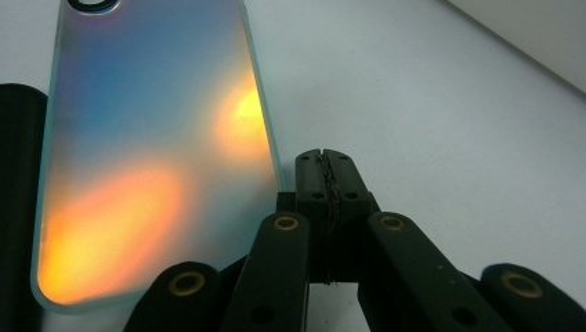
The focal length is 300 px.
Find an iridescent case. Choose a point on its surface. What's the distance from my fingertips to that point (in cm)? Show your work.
Where the fingertips would meet: pixel (320, 183), depth ~ 11.2 cm
Iridescent case: pixel (162, 177), depth ~ 10.5 cm
Ahead = object depth - fingertip depth = 10.5 - 11.2 = -0.7 cm
Right of the fingertips ~ -5.6 cm
Down from the fingertips ~ -0.3 cm
Distance = sqrt(ahead**2 + right**2 + down**2) = sqrt((-0.7)**2 + (-5.6)**2 + (-0.3)**2) = 5.7 cm
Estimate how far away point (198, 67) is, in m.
0.126
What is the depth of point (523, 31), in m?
0.147
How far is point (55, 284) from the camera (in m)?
0.078
